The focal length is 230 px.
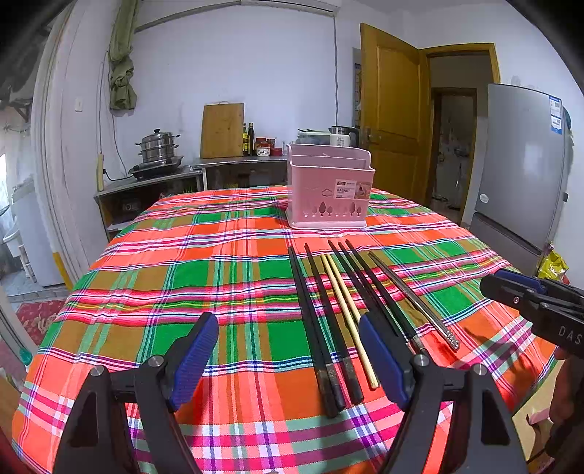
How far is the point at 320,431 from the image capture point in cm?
11.0

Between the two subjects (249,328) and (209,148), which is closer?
(249,328)

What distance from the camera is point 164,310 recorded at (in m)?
0.201

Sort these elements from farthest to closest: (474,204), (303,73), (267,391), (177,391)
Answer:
(474,204), (303,73), (267,391), (177,391)

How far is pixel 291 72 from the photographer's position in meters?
1.378

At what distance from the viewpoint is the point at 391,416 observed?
4.51 inches

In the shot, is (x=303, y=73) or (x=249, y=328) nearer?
(x=249, y=328)

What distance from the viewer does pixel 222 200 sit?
0.560 meters

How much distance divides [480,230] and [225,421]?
4.389 ft

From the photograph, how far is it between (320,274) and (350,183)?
0.181m

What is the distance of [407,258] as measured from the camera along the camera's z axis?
0.985 feet

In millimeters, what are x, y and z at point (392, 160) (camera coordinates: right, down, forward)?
(873, -797, 1635)

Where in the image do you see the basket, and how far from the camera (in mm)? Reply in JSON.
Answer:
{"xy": [329, 190], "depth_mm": 360}

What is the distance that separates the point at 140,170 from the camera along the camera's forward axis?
1061mm

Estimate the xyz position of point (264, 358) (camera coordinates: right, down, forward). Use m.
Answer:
(-0.020, 0.082, 0.165)

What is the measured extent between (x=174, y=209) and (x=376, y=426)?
548 mm

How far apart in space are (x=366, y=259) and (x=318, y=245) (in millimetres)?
74

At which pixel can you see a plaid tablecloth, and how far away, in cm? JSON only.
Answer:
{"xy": [219, 263], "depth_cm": 28.2}

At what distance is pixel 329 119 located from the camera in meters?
1.666
